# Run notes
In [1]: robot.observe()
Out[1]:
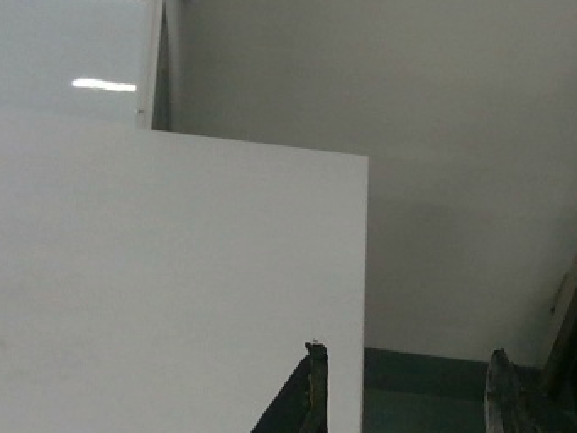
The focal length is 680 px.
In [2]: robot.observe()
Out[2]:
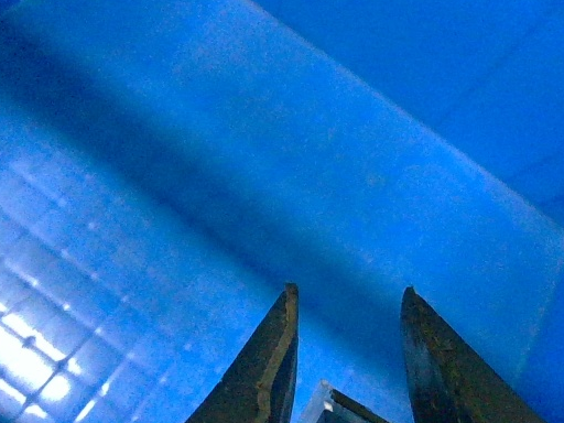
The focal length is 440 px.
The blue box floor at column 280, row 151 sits 29.6 cm from the camera.
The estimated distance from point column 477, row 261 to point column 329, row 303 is 10.4 cm.
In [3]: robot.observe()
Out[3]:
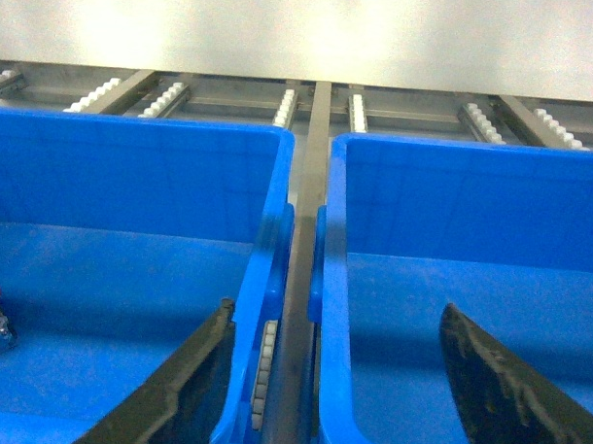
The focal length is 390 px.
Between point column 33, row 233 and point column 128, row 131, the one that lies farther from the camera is point column 33, row 233.
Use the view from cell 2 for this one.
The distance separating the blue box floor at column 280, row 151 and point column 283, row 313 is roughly 21.6 cm.
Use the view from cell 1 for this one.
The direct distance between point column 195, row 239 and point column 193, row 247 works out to 1.2 cm.
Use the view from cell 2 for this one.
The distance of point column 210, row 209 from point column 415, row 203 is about 13.5 cm.
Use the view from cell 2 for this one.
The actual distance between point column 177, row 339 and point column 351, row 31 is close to 21.6 cm.
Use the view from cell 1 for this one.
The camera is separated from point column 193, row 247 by 60.9 cm.
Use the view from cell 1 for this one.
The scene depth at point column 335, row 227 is 65.2 cm.
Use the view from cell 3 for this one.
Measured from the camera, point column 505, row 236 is 45.9 cm away.
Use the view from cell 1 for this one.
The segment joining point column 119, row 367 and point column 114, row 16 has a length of 45.8 cm.
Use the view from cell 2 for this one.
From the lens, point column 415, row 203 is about 29.5 cm away.
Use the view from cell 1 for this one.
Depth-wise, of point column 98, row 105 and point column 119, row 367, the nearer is point column 119, row 367.
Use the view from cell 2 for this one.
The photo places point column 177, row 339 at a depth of 25.4 cm.
